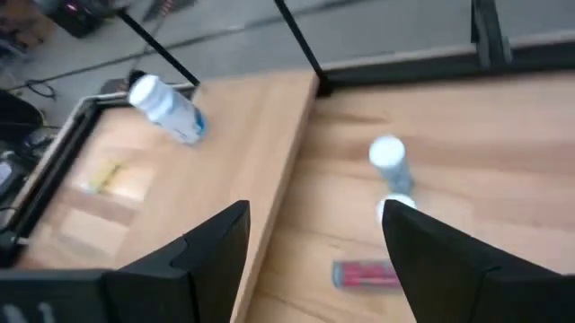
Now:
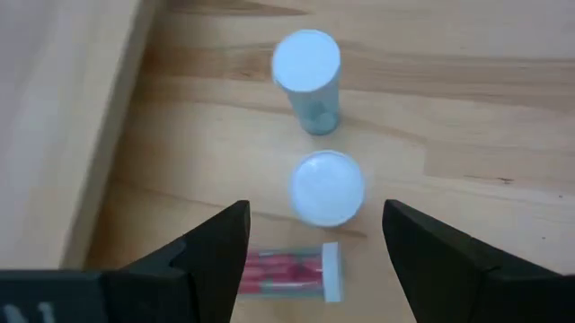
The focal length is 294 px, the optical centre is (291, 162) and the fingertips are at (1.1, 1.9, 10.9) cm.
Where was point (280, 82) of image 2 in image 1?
[373, 162]
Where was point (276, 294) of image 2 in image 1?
[370, 287]
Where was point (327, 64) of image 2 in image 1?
[398, 153]
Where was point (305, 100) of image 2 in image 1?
[389, 173]
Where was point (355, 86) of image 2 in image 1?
[424, 164]
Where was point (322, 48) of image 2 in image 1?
[395, 145]
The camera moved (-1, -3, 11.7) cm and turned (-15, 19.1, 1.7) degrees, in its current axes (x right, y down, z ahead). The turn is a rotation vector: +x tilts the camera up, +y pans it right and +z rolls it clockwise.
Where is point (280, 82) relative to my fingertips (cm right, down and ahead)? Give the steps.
In image 1: (373, 162)
Lens distortion: small
Corrected for the turn = (373, 162) rotated by (15, -19.1, -1.7) degrees = (272, 83)
Parallax in x = 272 - 280 = -8 px, too small to triangulate
Depth by eye ≈ 11.1 cm
Right of the camera = (x - centre x) · depth / focal length = (280 - 291) · 11.1 / 294 = -0.4 cm
Down from the camera = (y - centre y) · depth / focal length = (82 - 162) · 11.1 / 294 = -3.0 cm
From the fingertips = (right, down, depth) - fingertips = (-0.4, -3.0, 11.1) - (1.1, 1.9, 10.9) = (-1.5, -4.9, 0.2) cm
If I closed now, would that point be between the fingertips? no
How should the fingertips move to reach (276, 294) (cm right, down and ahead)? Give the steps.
In image 1: (370, 287)
Lens distortion: small
Corrected for the turn = (370, 287) rotated by (15, -19.1, -1.7) degrees = (270, 200)
Parallax in y = 200 - 294 = -94 px
Pixels from centre = 200 - 162 = 38 px
Depth = (focal length · move down - pixels from centre · move ahead) / parallax = (294 · (-3) - 38 · 11.7) / (-94) = (-882 - 444.6) / (-94) = -1326.6 / (-94) = 14.1 cm
Right of the camera = (x - centre x) · depth / focal length = (276 - 291) · 14.1 / 294 = -0.7 cm
Down from the camera = (y - centre y) · depth / focal length = (294 - 162) · 14.1 / 294 = 6.3 cm
From the fingertips = (right, down, depth) - fingertips = (-0.7, 6.3, 14.1) - (1.1, 1.9, 10.9) = (-1.8, 4.4, 3.2) cm
If I closed now, would that point be between the fingertips? no
